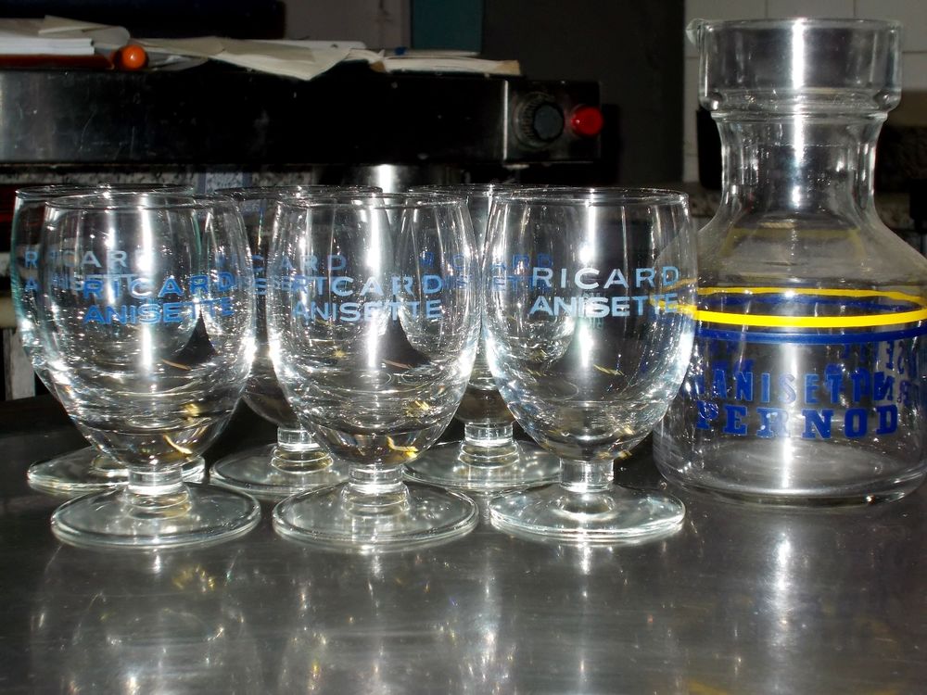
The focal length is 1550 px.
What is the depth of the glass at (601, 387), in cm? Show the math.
Edges: (588, 188), (588, 544)
Actual size ~ 12.5 cm
Apparent size = 544 - 188 = 356 px
Depth = focal length * actual size / apparent size = 1550 * 12.5 / 356 = 54.4 cm
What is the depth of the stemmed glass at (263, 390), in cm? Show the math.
Edges: (297, 186), (288, 496)
Actual size ~ 12.1 cm
Apparent size = sqrt((297 - 288)**2 + (496 - 186)**2) = 310 px
Depth = focal length * actual size / apparent size = 1550 * 12.1 / 310 = 60.5 cm
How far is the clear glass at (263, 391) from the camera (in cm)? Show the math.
Edges: (298, 185), (288, 494)
Actual size ~ 12.1 cm
Apparent size = sqrt((298 - 288)**2 + (494 - 185)**2) = 309 px
Depth = focal length * actual size / apparent size = 1550 * 12.1 / 309 = 60.7 cm
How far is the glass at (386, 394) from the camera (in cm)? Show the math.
Edges: (373, 193), (373, 553)
Actual size ~ 12.5 cm
Apparent size = 553 - 193 = 360 px
Depth = focal length * actual size / apparent size = 1550 * 12.5 / 360 = 53.8 cm
